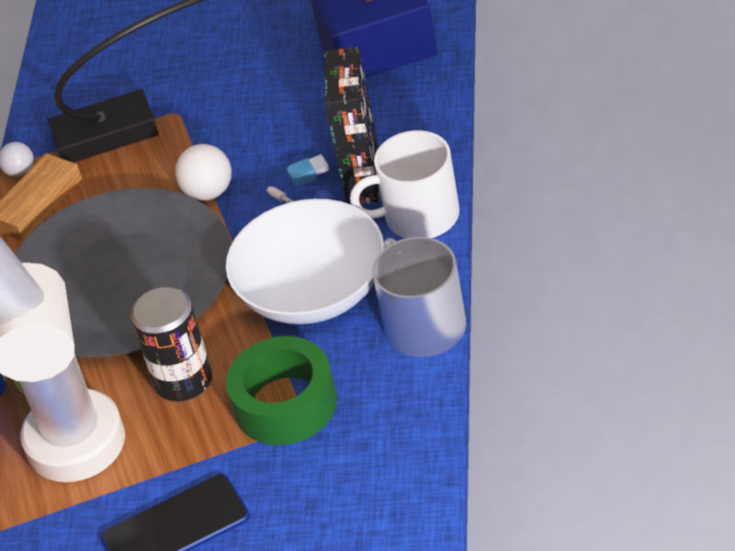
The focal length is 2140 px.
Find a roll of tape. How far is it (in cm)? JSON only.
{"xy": [293, 411], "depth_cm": 225.4}
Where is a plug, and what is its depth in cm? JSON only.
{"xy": [307, 170], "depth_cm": 255.5}
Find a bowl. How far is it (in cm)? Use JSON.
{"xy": [305, 260], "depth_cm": 246.9}
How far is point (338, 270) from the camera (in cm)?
245.1
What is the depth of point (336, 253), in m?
2.464
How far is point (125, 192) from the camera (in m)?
2.564
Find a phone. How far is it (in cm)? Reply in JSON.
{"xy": [181, 520], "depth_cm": 222.8}
